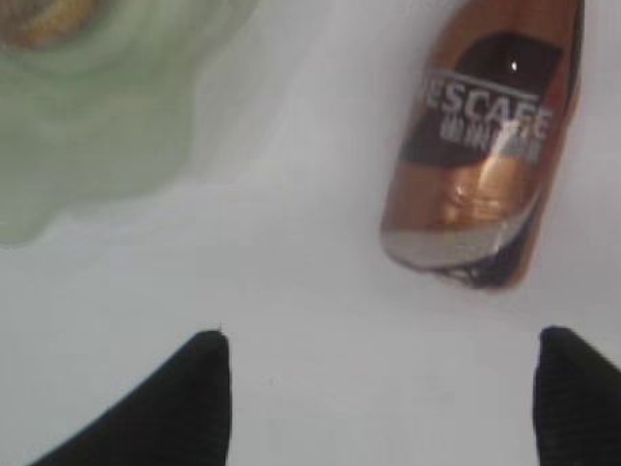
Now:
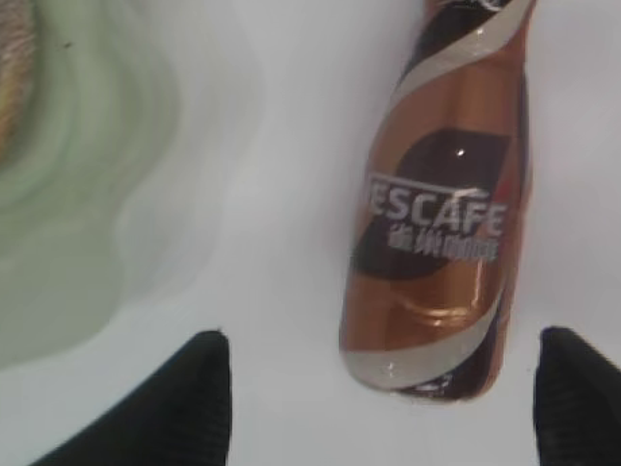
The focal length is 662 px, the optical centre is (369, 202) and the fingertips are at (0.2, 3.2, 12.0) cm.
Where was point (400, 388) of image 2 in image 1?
[433, 268]
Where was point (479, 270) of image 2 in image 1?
[521, 168]
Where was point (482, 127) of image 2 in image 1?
[540, 35]
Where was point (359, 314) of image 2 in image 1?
[403, 198]
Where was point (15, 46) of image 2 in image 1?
out of view
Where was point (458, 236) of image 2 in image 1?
[506, 132]
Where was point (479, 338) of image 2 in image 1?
[513, 233]
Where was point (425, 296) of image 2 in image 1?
[468, 185]
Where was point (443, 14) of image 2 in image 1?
out of view
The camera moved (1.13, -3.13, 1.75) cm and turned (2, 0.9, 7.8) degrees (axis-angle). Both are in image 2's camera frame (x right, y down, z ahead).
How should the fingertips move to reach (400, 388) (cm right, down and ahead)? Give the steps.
Same point in image 1: (433, 268)
Lens distortion: small
Corrected for the turn = (433, 268) rotated by (-2, -0.9, -7.8) degrees = (433, 283)
Shift in y = 283 - 388 = -105 px
Pixels from centre = 283 - 202 = 81 px
Depth = (focal length * move down - pixels from centre * move ahead) / shift = (662 * (-3.13) - 81 * 1.75) / (-105) = (-2072.06 - 141.75) / (-105) = -2213.81 / (-105) = 21.1 cm
Right of the camera = (x - centre x) * depth / focal length = (400 - 369) * 21.1 / 662 = 1.0 cm
Down from the camera = (y - centre y) * depth / focal length = (388 - 202) * 21.1 / 662 = 5.9 cm
From the fingertips = (right, down, depth) - fingertips = (1.0, 5.9, 21.1) - (0.2, 3.2, 12.0) = (0.8, 2.7, 9.1) cm
Would the fingertips close on that exact spot? no
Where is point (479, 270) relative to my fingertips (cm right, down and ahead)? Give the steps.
Same point in image 1: (521, 168)
Lens distortion: small
Corrected for the turn = (521, 168) rotated by (-2, -0.9, -7.8) degrees = (505, 172)
Shift in y = 172 - 270 = -98 px
Pixels from centre = 172 - 202 = -30 px
Depth = (focal length * move down - pixels from centre * move ahead) / shift = (662 * (-3.13) - (-30) * 1.75) / (-98) = (-2072.06 - (-52.5)) / (-98) = -2019.56 / (-98) = 20.6 cm
Right of the camera = (x - centre x) * depth / focal length = (479 - 369) * 20.6 / 662 = 3.4 cm
Down from the camera = (y - centre y) * depth / focal length = (270 - 202) * 20.6 / 662 = 2.1 cm
From the fingertips = (right, down, depth) - fingertips = (3.4, 2.1, 20.6) - (0.2, 3.2, 12.0) = (3.2, -1.1, 8.6) cm
Would the fingertips close on that exact spot? no
